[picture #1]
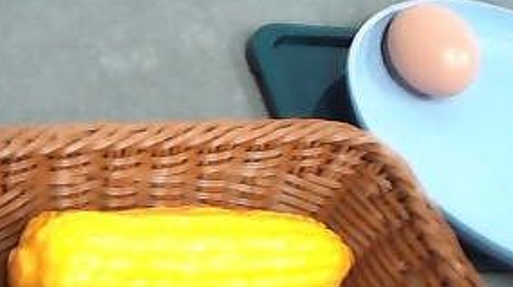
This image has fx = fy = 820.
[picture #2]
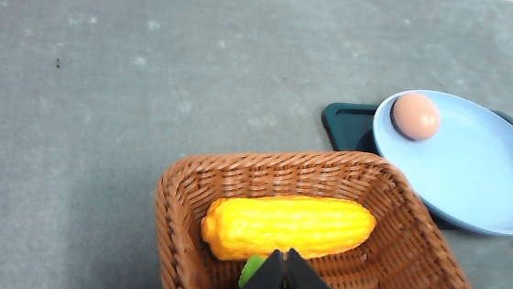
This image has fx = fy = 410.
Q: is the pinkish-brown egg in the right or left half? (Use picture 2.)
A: right
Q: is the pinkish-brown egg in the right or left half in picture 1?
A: right
